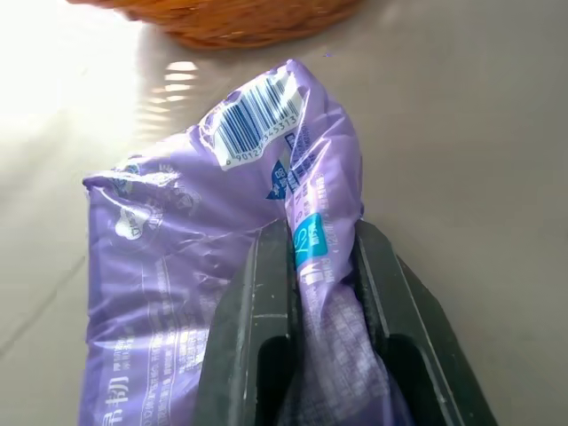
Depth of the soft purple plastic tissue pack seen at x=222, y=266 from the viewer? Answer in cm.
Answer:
About 11.2 cm.
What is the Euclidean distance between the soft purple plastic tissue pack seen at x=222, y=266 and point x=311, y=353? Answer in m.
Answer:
About 0.056 m.
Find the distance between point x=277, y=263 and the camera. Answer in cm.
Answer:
About 7.2 cm.
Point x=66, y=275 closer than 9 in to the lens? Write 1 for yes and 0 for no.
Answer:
1
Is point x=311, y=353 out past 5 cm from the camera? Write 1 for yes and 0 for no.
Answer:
1
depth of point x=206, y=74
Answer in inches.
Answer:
About 9.7 in.
